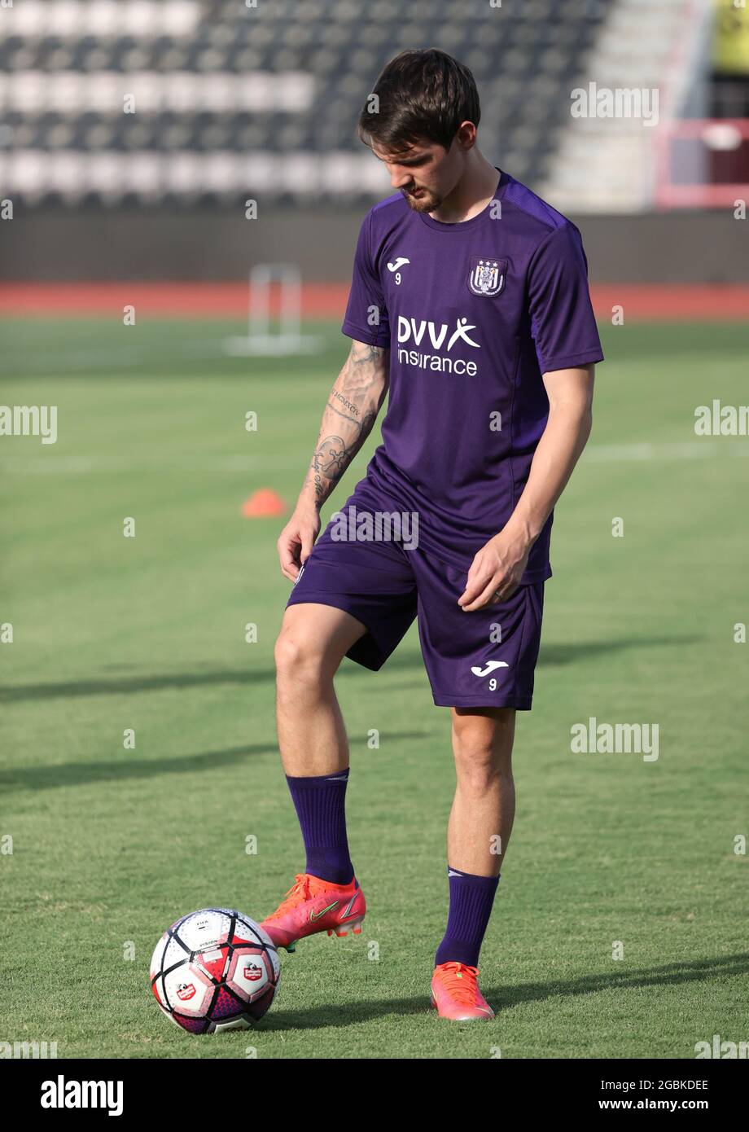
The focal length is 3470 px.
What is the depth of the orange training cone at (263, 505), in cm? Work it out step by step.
Edge pixels: (242, 507), (285, 506)
Real size ≈ 30.3 cm
Size in the image = √((285 - 242)² + (507 - 506)²) = 43 px
Depth = focal length × real size / size in the image = 3470 × 30.3 / 43 = 2445.1 cm
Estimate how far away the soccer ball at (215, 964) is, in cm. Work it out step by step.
Edge pixels: (149, 971), (280, 971)
Real size ≈ 29.0 cm
Size in the image = 280 - 149 = 131 px
Depth = focal length × real size / size in the image = 3470 × 29.0 / 131 = 768.2 cm
